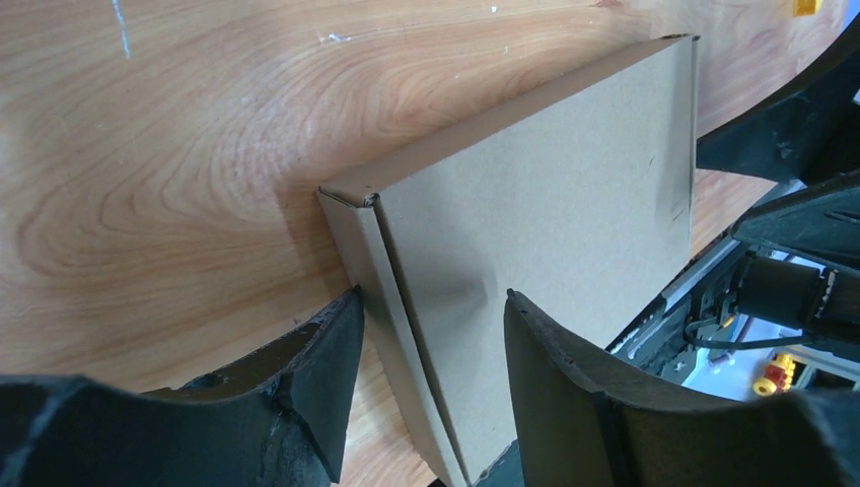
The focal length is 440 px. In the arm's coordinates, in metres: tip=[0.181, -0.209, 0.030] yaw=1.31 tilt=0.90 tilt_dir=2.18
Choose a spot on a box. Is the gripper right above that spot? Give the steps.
Box: at (532, 202)
Spot straight below the gripper: (433, 298)
Gap right in the picture ≈ 0.038 m
Gap up in the picture ≈ 0.031 m
Picture right, in the arm's axes = (cos(yaw), sin(yaw)) = (cos(1.31), sin(1.31)) = (0.258, 0.966)
Picture up, in the arm's axes = (-sin(yaw), cos(yaw)) = (-0.966, 0.258)
Move = gap right × picture right + gap up × picture up = 0.038 × (0.258, 0.966) + 0.031 × (-0.966, 0.258) = (-0.020, 0.045) m
Target = tip + move = (0.181, -0.209) + (-0.020, 0.045) = (0.161, -0.164) m
Length of the move = √((-0.020)² + 0.045²) = 0.049 m
Lined up (within 0.02 m)? 0.049 ≥ 0.02, so no
